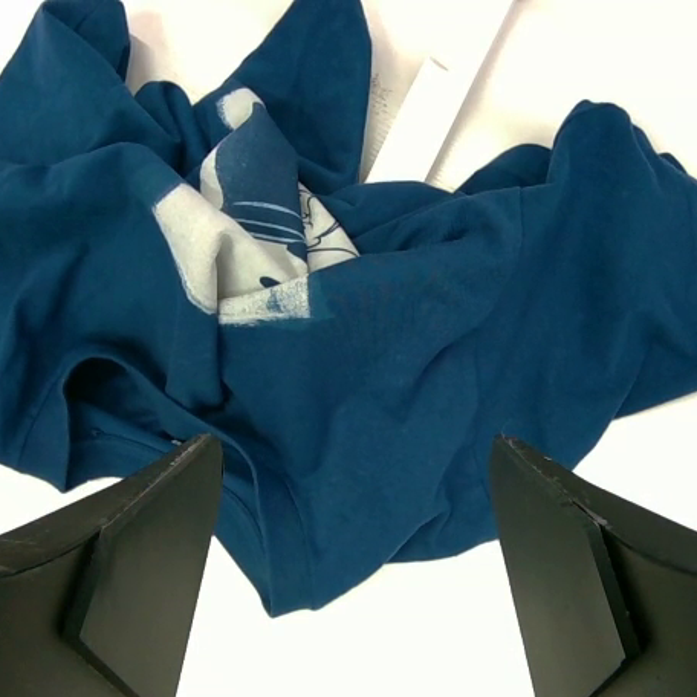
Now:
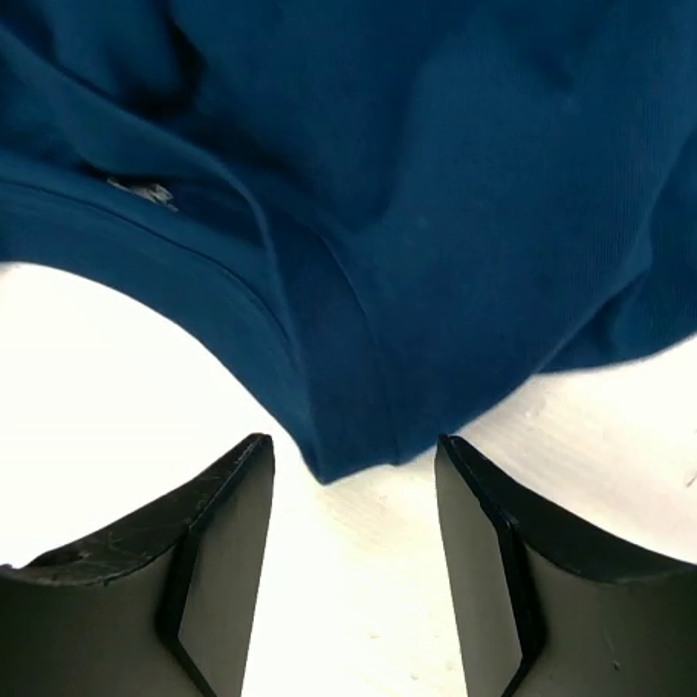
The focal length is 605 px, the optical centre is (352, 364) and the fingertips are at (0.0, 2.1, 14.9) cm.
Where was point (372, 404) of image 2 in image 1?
[302, 571]
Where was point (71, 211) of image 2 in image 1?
[149, 454]
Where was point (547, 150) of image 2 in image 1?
[393, 450]
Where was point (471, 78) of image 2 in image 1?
[359, 415]
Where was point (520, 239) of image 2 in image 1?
[379, 492]
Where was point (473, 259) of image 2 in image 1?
[357, 500]
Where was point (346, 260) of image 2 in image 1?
[296, 493]
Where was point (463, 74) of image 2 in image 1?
[355, 412]
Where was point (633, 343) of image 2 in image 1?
[444, 548]
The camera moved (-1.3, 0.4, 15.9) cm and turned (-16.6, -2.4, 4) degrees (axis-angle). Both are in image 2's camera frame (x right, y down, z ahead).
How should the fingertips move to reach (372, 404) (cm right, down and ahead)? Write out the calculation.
In image 1: (302, 571)
Lens distortion: small
With the camera's turn undone = (302, 571) rotated by (16.6, 2.4, -4) degrees = (337, 390)
Parallax in x = 337 - 372 = -35 px
Pixels from centre = 337 - 352 = -15 px
Depth = (focal length · move right - pixels from centre · move ahead) / parallax = (605 · (-1.3) - (-15) · 15.9) / (-35) = (-786.5 - (-238.5)) / (-35) = -548 / (-35) = 15.7 cm
Right of the camera = (x - centre x) · depth / focal length = (372 - 352) · 15.7 / 605 = 0.5 cm
Down from the camera = (y - centre y) · depth / focal length = (404 - 364) · 15.7 / 605 = 1.0 cm
Offset = (right, down, depth) - fingertips = (0.5, 1.0, 15.7) - (0.0, 2.1, 14.9) = (0.5, -1.1, 0.8) cm
Between the fingers? maybe
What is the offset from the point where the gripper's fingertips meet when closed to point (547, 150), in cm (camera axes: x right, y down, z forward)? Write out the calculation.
In image 1: (393, 450)
Lens distortion: small
With the camera's turn undone = (393, 450) rotated by (16.6, 2.4, -4) degrees = (419, 270)
Parallax in x = 419 - 547 = -128 px
Pixels from centre = 419 - 352 = 67 px
Depth = (focal length · move right - pixels from centre · move ahead) / parallax = (605 · (-1.3) - 67 · 15.9) / (-128) = (-786.5 - 1065.3) / (-128) = -1851.8 / (-128) = 14.5 cm
Right of the camera = (x - centre x) · depth / focal length = (547 - 352) · 14.5 / 605 = 4.7 cm
Down from the camera = (y - centre y) · depth / focal length = (150 - 364) · 14.5 / 605 = -5.1 cm
Offset = (right, down, depth) - fingertips = (4.7, -5.1, 14.5) - (0.0, 2.1, 14.9) = (4.7, -7.2, -0.4) cm
Between the fingers? no
